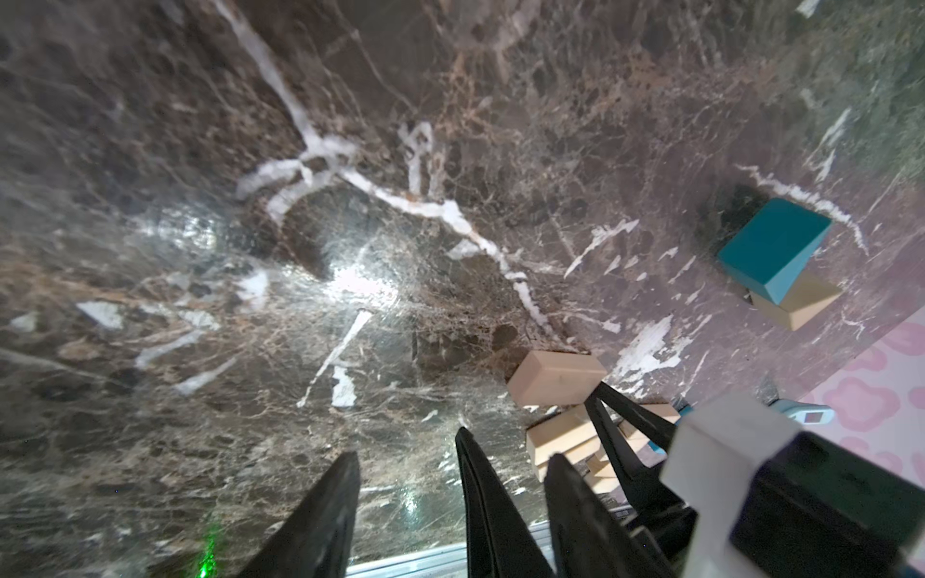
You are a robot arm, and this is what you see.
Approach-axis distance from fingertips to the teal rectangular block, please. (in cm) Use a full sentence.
Moving straight along its axis, the tool tip reaches the level of the teal rectangular block after 10.5 centimetres.

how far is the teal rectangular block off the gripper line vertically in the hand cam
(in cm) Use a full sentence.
The up/down move of the end effector in its own frame that lines it up with the teal rectangular block is 2.3 centimetres up.

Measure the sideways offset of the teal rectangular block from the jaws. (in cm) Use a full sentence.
The sideways correction needed to align the end effector with the teal rectangular block is 17.4 centimetres to the right.

